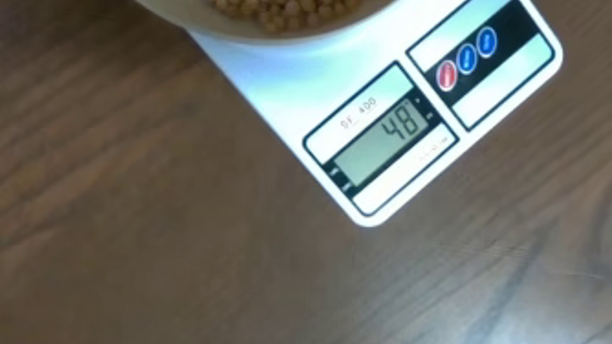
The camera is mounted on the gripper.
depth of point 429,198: 33.4 cm.
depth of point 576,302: 32.4 cm.
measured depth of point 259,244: 33.9 cm.
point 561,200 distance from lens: 32.8 cm.
